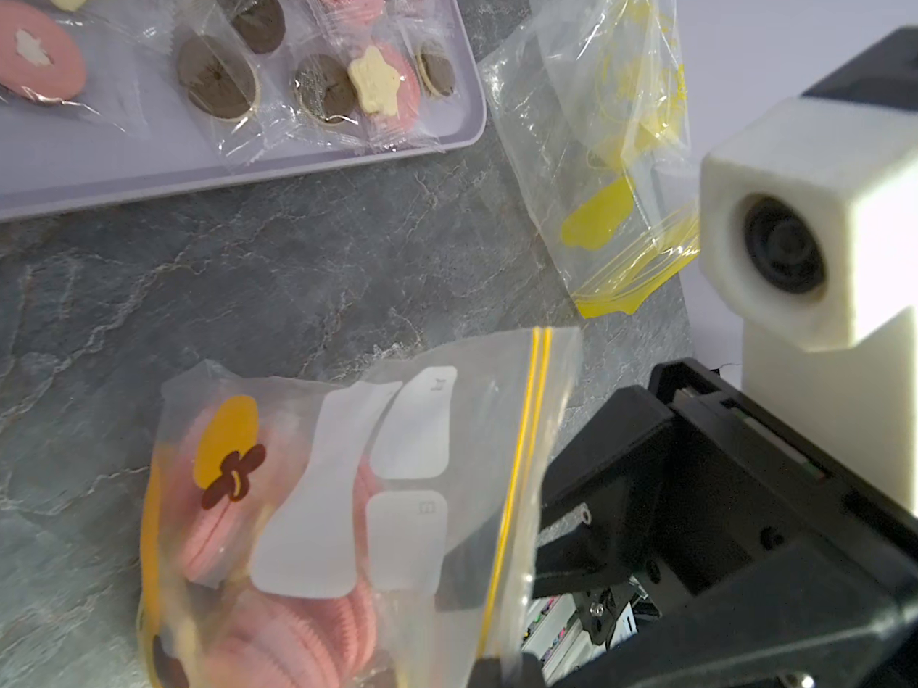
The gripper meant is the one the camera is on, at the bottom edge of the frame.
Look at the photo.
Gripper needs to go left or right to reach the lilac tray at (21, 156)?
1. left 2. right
1.
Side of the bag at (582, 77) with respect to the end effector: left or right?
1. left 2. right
2.
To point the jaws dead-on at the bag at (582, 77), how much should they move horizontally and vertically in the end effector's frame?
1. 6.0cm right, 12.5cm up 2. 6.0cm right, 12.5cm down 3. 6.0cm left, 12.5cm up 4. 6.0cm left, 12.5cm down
1.
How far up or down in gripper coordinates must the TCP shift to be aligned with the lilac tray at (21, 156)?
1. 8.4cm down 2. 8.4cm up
2.
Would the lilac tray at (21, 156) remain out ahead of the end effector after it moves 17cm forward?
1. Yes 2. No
2.
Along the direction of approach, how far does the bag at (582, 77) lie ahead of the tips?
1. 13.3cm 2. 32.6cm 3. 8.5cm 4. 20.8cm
2.
